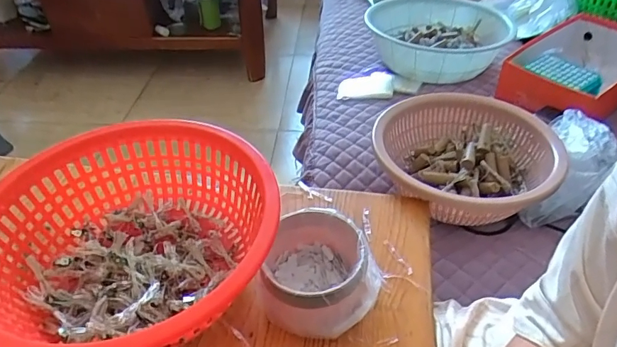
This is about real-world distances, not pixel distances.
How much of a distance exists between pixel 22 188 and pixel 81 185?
0.07 m

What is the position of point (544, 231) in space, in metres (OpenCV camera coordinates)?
(0.359, 0.089, 0.702)

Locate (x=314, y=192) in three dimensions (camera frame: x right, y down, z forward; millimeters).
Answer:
(9, 28, 658)

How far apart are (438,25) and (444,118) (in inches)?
14.66

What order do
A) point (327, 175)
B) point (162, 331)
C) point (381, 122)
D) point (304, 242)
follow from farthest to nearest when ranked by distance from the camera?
point (327, 175) → point (381, 122) → point (304, 242) → point (162, 331)

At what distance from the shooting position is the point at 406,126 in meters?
0.81

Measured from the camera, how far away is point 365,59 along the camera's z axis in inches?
42.70

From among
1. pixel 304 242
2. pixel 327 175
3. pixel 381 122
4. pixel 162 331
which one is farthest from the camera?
pixel 327 175

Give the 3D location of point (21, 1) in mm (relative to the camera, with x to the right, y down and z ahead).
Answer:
(-1161, -696, 1866)

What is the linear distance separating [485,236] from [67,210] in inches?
23.73

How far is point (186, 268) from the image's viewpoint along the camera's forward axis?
0.53 m

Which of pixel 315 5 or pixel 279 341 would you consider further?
pixel 315 5

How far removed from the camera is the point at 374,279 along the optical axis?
1.728ft

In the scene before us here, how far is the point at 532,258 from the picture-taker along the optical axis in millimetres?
656

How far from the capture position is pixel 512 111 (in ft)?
2.59

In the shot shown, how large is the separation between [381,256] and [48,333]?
382mm

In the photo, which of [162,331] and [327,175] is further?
[327,175]

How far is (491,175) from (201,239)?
45.3 cm

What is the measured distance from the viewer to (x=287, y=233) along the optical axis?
1.776 ft

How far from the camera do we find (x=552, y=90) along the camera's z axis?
0.84m

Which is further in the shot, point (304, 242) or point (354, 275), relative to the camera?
point (304, 242)

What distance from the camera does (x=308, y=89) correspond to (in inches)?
44.49

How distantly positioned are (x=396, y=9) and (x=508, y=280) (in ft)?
2.25
